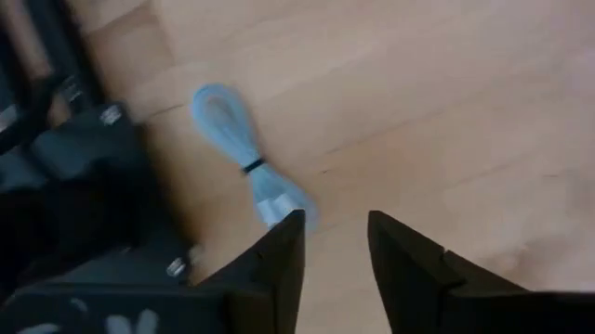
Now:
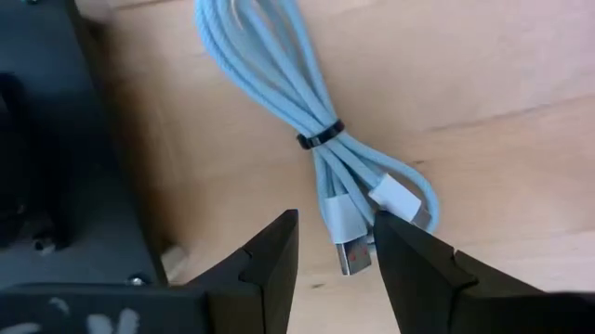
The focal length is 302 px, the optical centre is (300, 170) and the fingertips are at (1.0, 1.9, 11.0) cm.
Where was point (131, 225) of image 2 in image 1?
[171, 232]
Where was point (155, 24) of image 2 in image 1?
[170, 120]
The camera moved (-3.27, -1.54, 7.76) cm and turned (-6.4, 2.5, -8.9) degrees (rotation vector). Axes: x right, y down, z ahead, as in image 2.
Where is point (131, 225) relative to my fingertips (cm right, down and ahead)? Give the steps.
In image 1: (171, 232)
Lens distortion: small
Corrected for the turn = (171, 232) rotated by (6.4, -2.5, 8.9) degrees = (151, 177)
Disparity in y = 177 − 225 = -48 px
Pixels from centre = 177 − 170 = 7 px
Depth = (focal length × move down − pixels from centre × move ahead) ÷ disparity = (302 × (-1.54) − 7 × 7.76) ÷ (-48) = (-465.08 − 54.32) ÷ (-48) = -519.4 ÷ (-48) = 10.8 cm
Right of the camera = (x − centre x) × depth ÷ focal length = (131 − 300) × 10.8 ÷ 302 = -6.0 cm
Down from the camera = (y − centre y) × depth ÷ focal length = (225 − 170) × 10.8 ÷ 302 = 2.0 cm
Offset = (right, down, depth) − fingertips = (-6.0, 2.0, 10.8) − (1.0, 1.9, 11.0) = (-7.0, 0.1, -0.2) cm
Is that point where the fingertips would close? no
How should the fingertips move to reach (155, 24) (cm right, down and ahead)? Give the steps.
In image 1: (170, 120)
Lens distortion: small
Corrected for the turn = (170, 120) rotated by (6.4, -2.5, 8.9) degrees = (163, 61)
Disparity in y = 61 − 24 = 37 px
Pixels from centre = 61 − 170 = -109 px
Depth = (focal length × move down − pixels from centre × move ahead) ÷ disparity = (302 × (-1.54) − (-109) × 7.76) ÷ 37 = (-465.08 − (-845.84)) ÷ 37 = 380.76 ÷ 37 = 10.3 cm
Right of the camera = (x − centre x) × depth ÷ focal length = (155 − 300) × 10.3 ÷ 302 = -4.9 cm
Down from the camera = (y − centre y) × depth ÷ focal length = (24 − 170) × 10.3 ÷ 302 = -5.0 cm
Offset = (right, down, depth) − fingertips = (-4.9, -5.0, 10.3) − (1.0, 1.9, 11.0) = (-5.9, -6.9, -0.7) cm
Is that point where the fingertips would close? no
